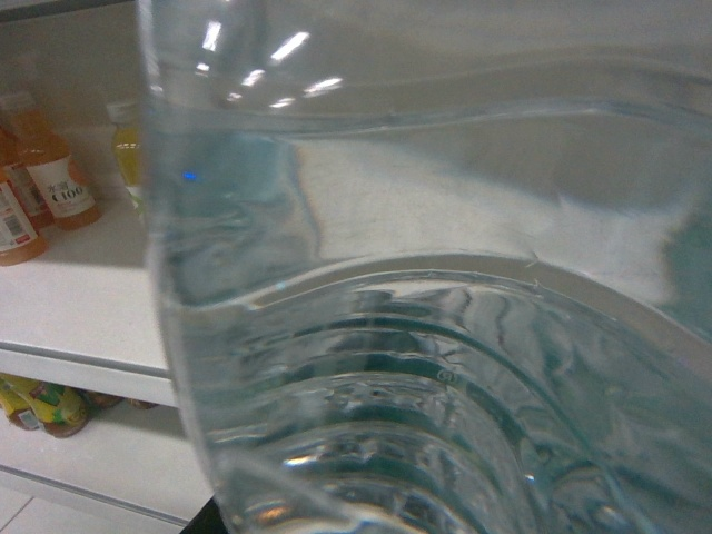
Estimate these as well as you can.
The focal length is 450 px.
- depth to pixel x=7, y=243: 0.579 m
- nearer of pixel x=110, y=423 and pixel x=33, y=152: pixel x=33, y=152
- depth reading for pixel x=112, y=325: 0.443 m
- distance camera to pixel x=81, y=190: 0.658 m
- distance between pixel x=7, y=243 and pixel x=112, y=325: 0.274 m
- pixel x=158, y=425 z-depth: 0.703 m
